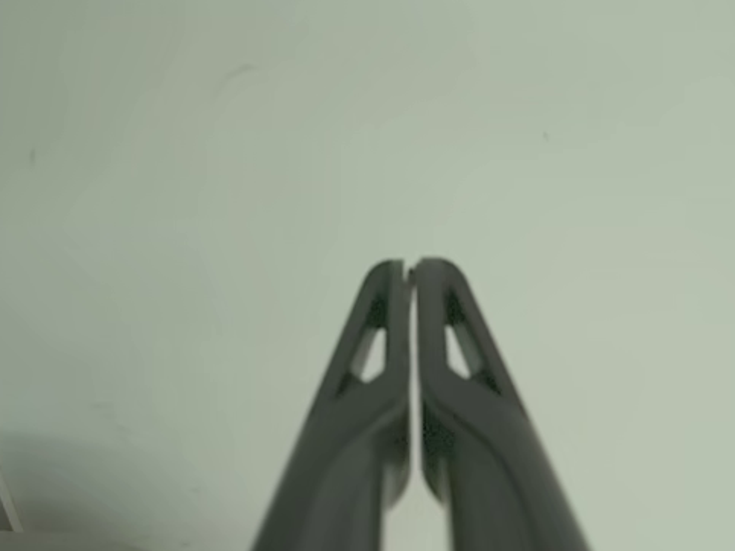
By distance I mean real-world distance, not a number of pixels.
Between the point at column 413, row 133 and the point at column 215, row 303, the distance is 9.7 inches.
The range from the camera to the point at column 273, row 318 is 27.4 inches.
The depth of the point at column 413, row 133 is 23.1 inches.
